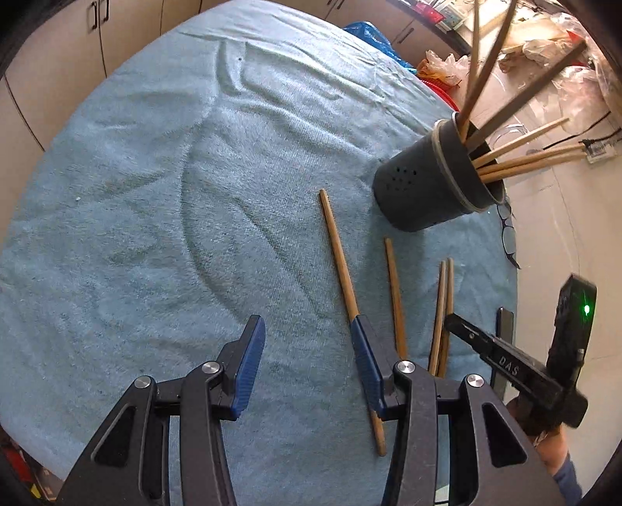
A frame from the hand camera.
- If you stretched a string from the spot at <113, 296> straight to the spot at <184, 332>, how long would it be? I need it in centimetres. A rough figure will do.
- 5 cm
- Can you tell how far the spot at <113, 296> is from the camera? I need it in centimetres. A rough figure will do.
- 11 cm
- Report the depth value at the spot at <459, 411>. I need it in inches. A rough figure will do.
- 2 in
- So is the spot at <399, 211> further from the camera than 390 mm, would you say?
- no
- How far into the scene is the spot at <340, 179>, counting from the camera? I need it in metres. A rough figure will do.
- 0.20 m
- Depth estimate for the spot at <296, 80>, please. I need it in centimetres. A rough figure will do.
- 20 cm
